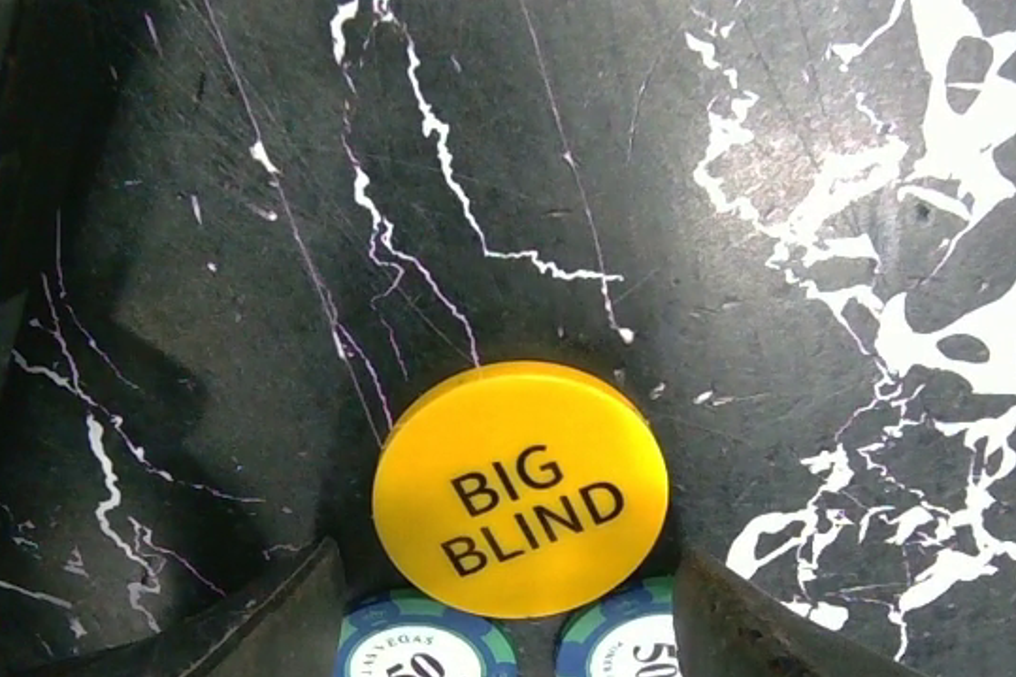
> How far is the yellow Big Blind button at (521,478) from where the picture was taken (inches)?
5.3 in
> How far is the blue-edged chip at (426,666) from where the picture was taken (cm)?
16.1 cm
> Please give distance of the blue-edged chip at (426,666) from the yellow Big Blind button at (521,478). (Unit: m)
0.049 m
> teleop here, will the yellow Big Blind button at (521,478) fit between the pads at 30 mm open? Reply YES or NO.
NO
